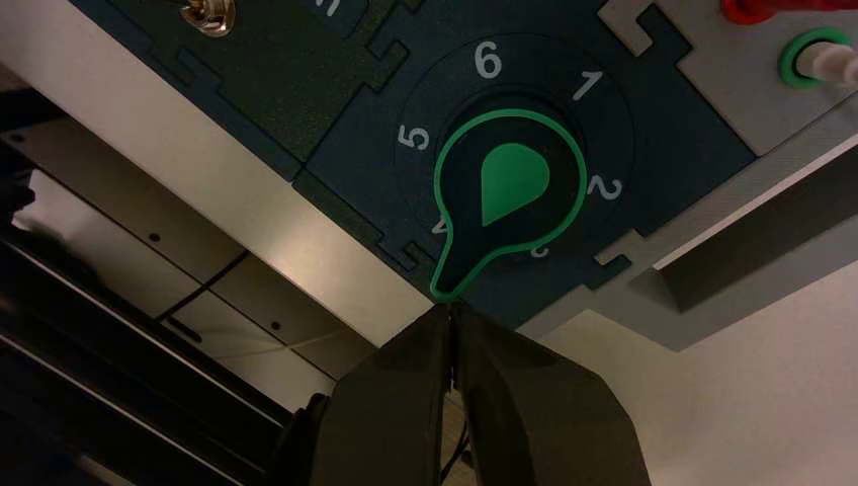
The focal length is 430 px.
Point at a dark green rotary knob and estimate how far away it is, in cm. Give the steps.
Location: (514, 181)
Opposite edges: (453, 132), (524, 250)
Size in pixels = sqrt((524 - 453)**2 + (250 - 132)**2) = 138 px
Actual size ~ 3.9 cm
Depth = focal length * actual size / size in pixels = 430 * 3.9 / 138 = 12.2 cm
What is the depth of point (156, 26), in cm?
13.8
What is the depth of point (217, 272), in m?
0.431
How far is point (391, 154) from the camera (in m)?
0.142
